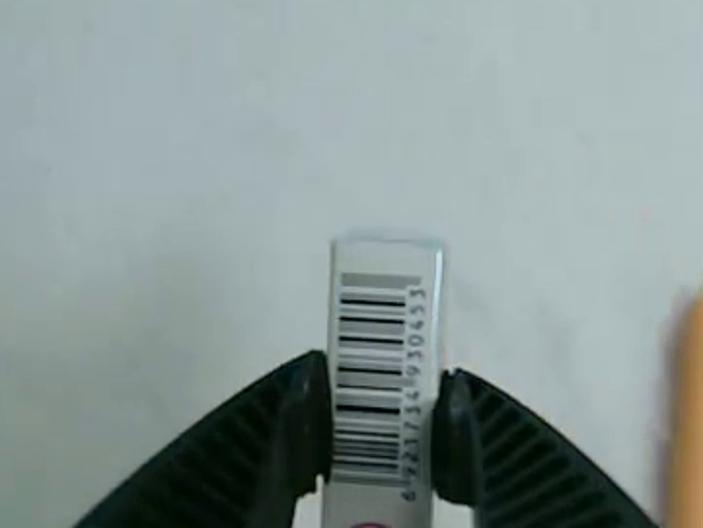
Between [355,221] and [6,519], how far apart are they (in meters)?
0.119

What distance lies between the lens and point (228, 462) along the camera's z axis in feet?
0.372

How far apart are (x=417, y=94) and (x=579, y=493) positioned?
178 millimetres

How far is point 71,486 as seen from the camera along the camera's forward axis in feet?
0.766

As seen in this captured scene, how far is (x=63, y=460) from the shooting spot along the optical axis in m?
0.236

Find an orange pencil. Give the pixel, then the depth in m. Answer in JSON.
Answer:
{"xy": [698, 429], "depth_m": 0.219}

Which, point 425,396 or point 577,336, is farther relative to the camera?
point 577,336

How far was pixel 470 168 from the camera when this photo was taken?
0.253m

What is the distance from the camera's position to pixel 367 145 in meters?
0.258

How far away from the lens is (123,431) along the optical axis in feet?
0.778

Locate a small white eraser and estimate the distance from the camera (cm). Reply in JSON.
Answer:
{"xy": [384, 371], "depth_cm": 13.5}

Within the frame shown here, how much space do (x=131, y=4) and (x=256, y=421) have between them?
197 millimetres

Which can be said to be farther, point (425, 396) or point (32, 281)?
point (32, 281)

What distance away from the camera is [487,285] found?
0.240m

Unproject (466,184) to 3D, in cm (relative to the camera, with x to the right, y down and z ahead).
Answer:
(3.3, -2.3, 25.1)

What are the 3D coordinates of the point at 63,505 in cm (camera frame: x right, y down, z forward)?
(-7.3, 6.2, 23.2)

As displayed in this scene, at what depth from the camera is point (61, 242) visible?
0.258 meters

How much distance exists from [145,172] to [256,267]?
4.6 centimetres

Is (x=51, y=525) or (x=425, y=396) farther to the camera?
(x=51, y=525)
